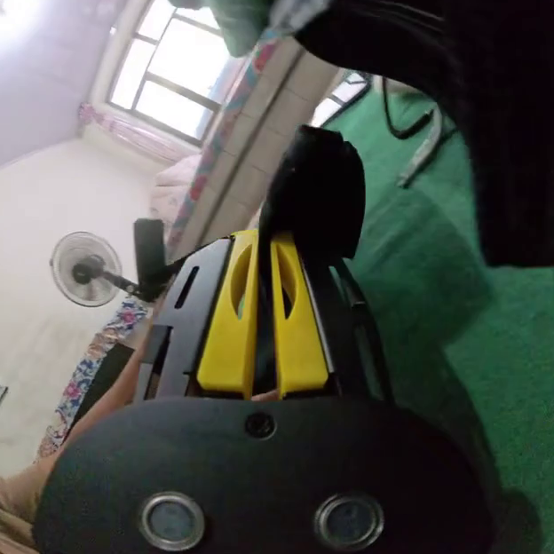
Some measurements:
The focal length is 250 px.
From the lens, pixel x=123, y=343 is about 57.5 in away.
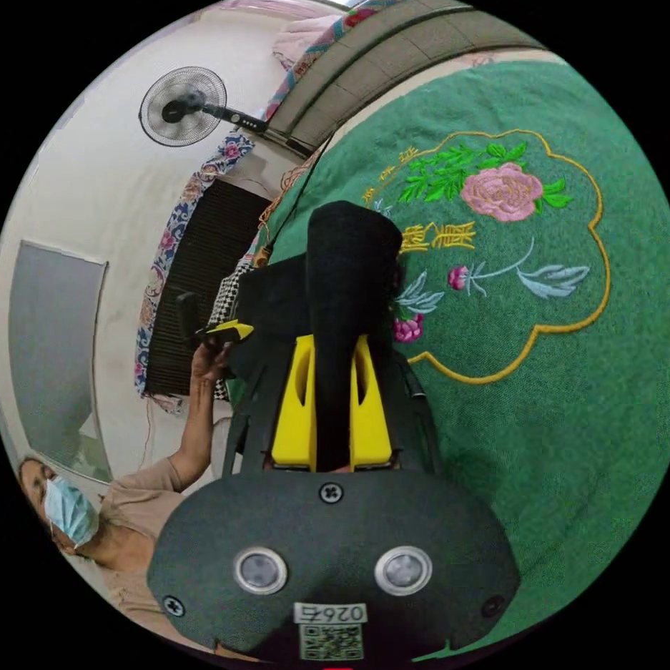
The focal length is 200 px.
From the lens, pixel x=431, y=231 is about 5.6 in away.
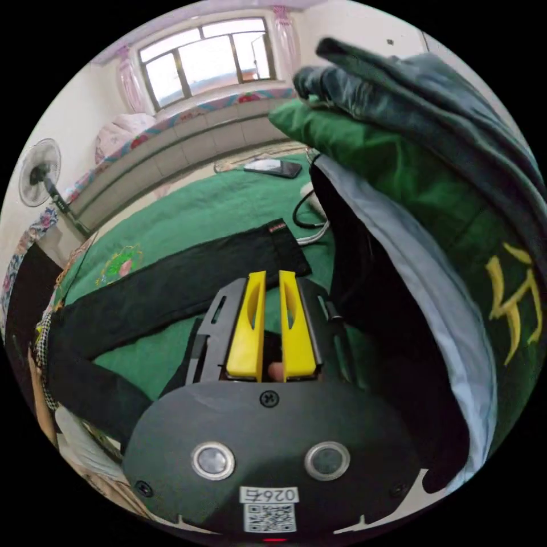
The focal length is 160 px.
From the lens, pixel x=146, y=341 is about 8.9 in away.
